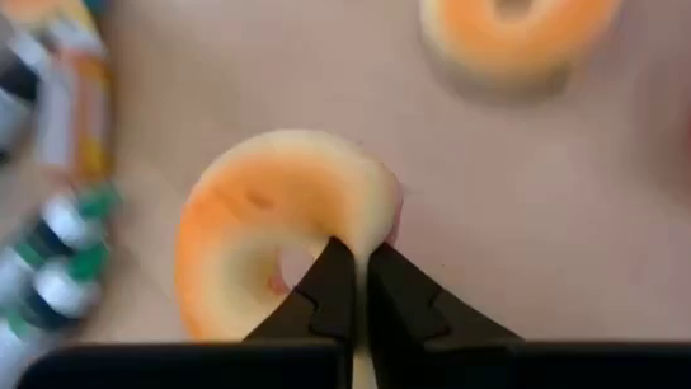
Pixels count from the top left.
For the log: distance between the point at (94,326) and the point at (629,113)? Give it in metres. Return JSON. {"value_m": 0.296}
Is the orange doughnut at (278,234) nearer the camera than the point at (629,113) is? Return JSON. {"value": true}
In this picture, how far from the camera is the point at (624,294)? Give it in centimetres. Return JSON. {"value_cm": 17.2}
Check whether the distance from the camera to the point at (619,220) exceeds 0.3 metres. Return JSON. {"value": false}
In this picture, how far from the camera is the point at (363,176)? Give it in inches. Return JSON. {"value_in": 4.3}
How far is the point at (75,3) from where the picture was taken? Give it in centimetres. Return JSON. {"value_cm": 25.7}
